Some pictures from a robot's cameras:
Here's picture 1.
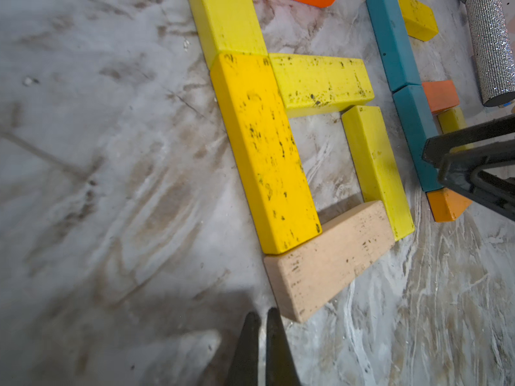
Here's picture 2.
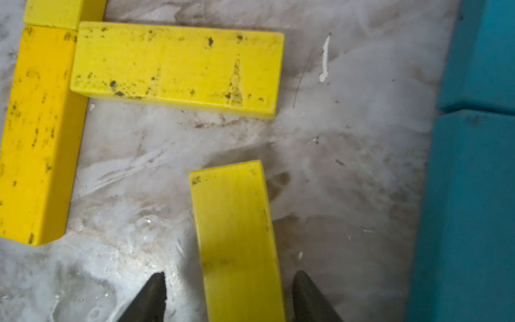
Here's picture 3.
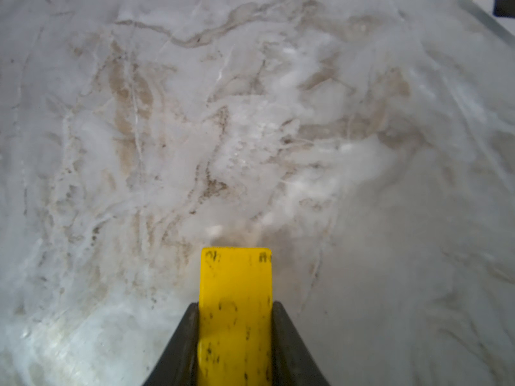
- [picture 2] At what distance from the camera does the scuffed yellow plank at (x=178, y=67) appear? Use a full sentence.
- From where the picture was taken, the scuffed yellow plank at (x=178, y=67) is about 3.7 inches away.
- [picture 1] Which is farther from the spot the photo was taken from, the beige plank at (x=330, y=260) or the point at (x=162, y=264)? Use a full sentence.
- From the camera's viewpoint, the farther of the beige plank at (x=330, y=260) and the point at (x=162, y=264) is the beige plank at (x=330, y=260).
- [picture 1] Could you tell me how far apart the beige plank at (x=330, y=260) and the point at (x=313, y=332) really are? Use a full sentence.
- In the real scene, the beige plank at (x=330, y=260) and the point at (x=313, y=332) are separated by 1.5 inches, point to point.
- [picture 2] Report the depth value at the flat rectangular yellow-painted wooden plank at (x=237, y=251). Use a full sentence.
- The flat rectangular yellow-painted wooden plank at (x=237, y=251) has a depth from the camera of 3.5 inches.
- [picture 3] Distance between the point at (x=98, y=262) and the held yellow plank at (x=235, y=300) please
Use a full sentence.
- Measured in 3D, the distance from the point at (x=98, y=262) to the held yellow plank at (x=235, y=300) is 2.7 inches.
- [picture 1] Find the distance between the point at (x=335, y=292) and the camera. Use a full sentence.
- The distance between the lens and the point at (x=335, y=292) is 4.2 inches.
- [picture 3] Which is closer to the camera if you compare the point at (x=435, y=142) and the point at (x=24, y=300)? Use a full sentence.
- Between the point at (x=435, y=142) and the point at (x=24, y=300), the one more in the foreground is the point at (x=24, y=300).
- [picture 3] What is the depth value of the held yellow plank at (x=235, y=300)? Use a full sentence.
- The held yellow plank at (x=235, y=300) has a depth from the camera of 3.4 inches.
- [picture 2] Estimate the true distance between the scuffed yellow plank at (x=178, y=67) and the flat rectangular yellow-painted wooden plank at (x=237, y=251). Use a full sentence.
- The direct distance between the scuffed yellow plank at (x=178, y=67) and the flat rectangular yellow-painted wooden plank at (x=237, y=251) works out to 2.7 inches.
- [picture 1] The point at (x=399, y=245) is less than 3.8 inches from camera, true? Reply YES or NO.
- NO.
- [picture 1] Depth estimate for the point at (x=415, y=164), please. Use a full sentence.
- The estimated depth of the point at (x=415, y=164) from the camera is 7.9 inches.
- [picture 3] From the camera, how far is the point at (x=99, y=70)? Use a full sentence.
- The distance from the camera to the point at (x=99, y=70) comes out to 4.5 inches.
